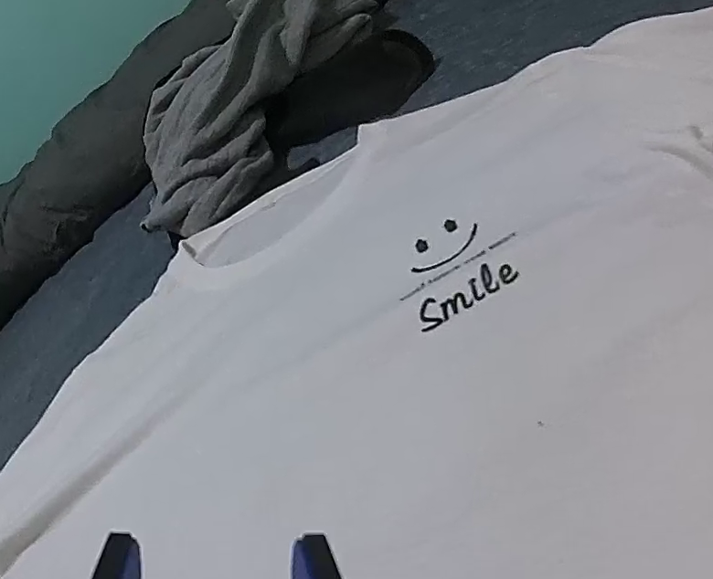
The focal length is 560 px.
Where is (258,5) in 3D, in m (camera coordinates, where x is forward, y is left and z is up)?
(0.626, 0.096, 0.355)

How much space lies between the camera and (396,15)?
0.713m

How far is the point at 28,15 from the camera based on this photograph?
0.970 metres

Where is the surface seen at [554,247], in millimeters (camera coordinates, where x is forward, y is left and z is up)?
(233, -86, 21)

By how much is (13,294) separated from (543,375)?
1.015 m

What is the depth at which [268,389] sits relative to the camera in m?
0.291

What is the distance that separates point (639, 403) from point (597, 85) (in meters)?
0.192

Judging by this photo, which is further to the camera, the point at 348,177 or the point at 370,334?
the point at 348,177

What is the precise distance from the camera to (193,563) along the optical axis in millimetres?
231

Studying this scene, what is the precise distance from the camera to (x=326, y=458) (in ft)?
0.755

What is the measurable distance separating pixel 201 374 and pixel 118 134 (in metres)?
0.650

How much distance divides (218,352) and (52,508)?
159mm

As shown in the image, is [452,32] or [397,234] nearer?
[397,234]

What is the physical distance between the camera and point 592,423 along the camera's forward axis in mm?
173

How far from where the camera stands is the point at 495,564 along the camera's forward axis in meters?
0.158

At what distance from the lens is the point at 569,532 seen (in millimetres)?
153

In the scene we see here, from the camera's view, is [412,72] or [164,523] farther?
[412,72]

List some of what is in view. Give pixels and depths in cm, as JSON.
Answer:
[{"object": "shirt", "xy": [493, 467], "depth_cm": 18.4}]
